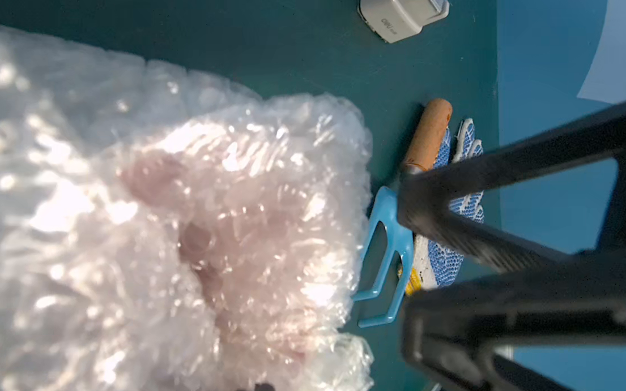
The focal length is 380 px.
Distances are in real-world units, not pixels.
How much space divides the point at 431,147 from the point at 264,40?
0.592 feet

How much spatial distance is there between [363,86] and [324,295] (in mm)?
190

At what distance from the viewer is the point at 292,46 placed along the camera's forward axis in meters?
0.208

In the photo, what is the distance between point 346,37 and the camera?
24.8 centimetres

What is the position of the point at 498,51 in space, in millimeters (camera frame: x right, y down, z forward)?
(227, -171, 502)

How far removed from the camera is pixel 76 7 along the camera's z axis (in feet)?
0.391

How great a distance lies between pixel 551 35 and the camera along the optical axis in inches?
19.06

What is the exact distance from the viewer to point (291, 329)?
0.109 metres

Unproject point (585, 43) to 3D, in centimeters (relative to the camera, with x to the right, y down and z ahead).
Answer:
(30.8, -16.6, 47.7)

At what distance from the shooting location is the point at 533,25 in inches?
19.14

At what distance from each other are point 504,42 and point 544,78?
62 mm

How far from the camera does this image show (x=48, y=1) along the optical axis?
0.112 meters

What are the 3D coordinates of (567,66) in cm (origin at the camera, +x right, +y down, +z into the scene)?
(29.5, -14.6, 49.0)

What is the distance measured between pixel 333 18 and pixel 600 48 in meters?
0.394

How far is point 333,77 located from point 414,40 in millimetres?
120

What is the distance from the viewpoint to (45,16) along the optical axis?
11.2cm

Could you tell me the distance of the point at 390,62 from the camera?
29.5cm
